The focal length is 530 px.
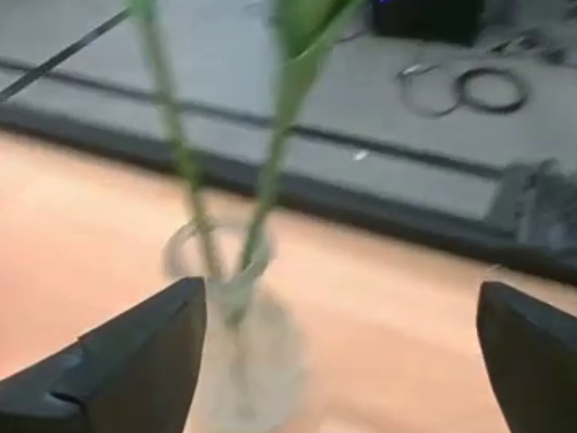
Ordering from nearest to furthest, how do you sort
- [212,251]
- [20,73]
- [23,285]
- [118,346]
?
[118,346] < [212,251] < [23,285] < [20,73]

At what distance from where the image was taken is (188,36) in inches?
94.27

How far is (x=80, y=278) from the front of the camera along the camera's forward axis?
321 millimetres

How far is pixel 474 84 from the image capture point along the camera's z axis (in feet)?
6.66

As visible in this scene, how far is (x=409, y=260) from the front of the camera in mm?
321

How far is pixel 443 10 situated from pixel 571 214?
66.40 inches

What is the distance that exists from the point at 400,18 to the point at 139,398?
2.43 m

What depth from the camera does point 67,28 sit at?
249.1 centimetres

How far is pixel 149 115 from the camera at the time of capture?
1.94 metres

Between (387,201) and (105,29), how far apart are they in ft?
8.05

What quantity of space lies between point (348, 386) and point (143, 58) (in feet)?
7.33

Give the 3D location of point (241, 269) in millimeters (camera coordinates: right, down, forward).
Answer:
(-16, 18, 180)

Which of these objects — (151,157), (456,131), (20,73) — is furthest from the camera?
(20,73)

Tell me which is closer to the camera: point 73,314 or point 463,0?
point 73,314

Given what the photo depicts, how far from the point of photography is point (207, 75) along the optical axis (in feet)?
7.04

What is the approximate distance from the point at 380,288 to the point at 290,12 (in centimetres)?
23.3

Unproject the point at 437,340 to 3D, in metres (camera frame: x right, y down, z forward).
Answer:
(0.080, 0.067, 0.281)

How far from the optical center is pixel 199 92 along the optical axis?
204.9cm

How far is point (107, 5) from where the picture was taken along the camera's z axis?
104.64 inches

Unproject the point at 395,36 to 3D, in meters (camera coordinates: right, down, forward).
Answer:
(0.480, -0.811, 2.332)

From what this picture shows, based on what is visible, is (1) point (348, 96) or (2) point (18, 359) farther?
(1) point (348, 96)

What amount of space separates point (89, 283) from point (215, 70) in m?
1.98

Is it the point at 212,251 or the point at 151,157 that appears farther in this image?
the point at 151,157
